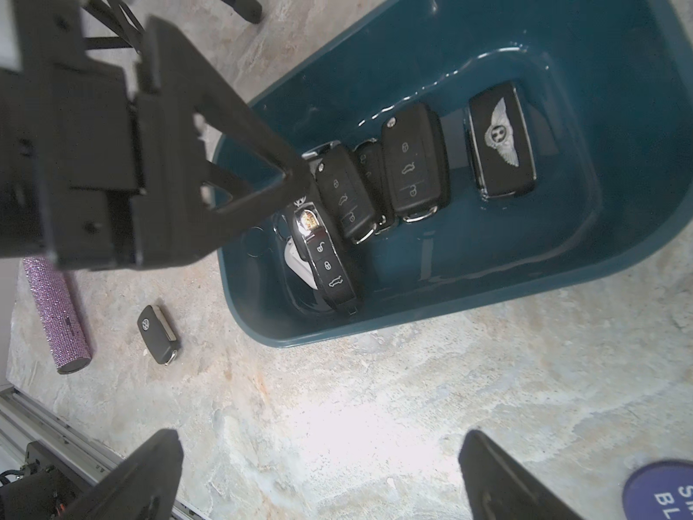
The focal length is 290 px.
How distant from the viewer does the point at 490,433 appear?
0.629 ft

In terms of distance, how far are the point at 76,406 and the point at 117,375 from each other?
4.66 inches

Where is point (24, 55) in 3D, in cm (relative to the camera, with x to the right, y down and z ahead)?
(-8.4, -5.0, 7.0)

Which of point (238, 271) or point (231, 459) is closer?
point (238, 271)

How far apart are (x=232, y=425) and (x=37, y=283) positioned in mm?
389

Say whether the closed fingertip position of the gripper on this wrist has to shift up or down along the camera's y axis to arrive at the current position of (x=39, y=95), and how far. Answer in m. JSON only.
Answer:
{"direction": "up", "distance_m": 0.095}

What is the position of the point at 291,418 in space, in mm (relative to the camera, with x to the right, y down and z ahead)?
(-49, 130, 248)

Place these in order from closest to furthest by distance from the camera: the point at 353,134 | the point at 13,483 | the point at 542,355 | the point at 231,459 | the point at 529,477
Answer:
the point at 529,477
the point at 542,355
the point at 353,134
the point at 231,459
the point at 13,483

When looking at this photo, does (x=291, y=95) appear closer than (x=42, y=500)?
Yes

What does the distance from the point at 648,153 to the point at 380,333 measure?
167 millimetres

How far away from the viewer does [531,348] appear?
0.19 metres

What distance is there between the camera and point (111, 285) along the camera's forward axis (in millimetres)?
380

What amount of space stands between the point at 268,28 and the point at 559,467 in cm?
41.1

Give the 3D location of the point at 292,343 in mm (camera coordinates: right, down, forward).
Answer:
(-35, 51, 183)

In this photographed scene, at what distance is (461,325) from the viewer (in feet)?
0.67

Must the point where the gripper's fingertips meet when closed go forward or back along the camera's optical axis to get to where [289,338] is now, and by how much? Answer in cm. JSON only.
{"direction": "forward", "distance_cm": 9.4}

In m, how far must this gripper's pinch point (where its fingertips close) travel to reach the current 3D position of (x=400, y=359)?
0.14

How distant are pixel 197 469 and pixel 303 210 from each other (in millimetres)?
276

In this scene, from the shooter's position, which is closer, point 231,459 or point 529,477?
point 529,477

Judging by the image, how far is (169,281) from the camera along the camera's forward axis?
33.0cm

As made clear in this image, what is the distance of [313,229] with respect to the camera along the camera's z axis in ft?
0.72

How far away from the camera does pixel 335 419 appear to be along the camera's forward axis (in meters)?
0.23

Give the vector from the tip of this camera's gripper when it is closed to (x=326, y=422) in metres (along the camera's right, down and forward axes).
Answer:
(-0.009, 0.071, 0.143)

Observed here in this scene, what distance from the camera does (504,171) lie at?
0.18 metres

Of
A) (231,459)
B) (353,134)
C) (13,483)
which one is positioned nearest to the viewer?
(353,134)

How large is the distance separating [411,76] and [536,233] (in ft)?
0.43

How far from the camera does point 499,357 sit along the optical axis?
0.20 meters
